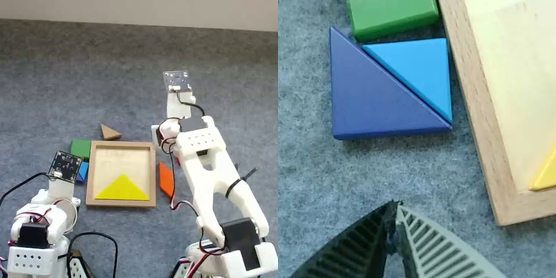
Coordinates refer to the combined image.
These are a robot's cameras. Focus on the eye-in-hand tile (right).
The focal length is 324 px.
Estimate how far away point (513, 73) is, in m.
0.13
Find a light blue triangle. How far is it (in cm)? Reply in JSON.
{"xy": [423, 66], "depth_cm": 12.6}
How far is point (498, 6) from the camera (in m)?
0.13
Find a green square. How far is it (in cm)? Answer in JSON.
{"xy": [392, 8], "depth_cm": 12.9}
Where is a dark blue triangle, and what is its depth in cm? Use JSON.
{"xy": [366, 98], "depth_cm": 12.7}
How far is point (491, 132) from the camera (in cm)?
12.1
